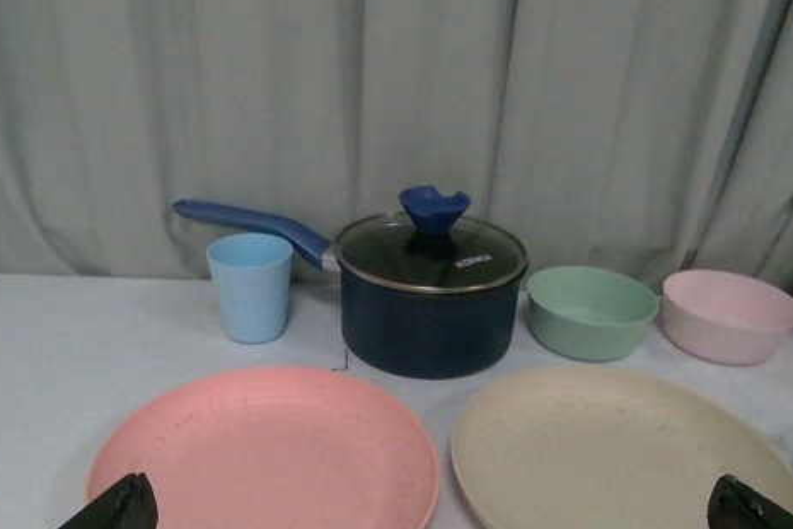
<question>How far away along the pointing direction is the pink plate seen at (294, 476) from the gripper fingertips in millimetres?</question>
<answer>Approx. 281 millimetres</answer>
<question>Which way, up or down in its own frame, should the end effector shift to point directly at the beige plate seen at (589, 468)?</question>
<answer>Down</answer>
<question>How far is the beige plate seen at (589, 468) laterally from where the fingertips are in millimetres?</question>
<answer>157 millimetres right</answer>
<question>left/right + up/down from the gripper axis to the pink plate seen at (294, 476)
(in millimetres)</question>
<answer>51 millimetres left / 248 millimetres down</answer>
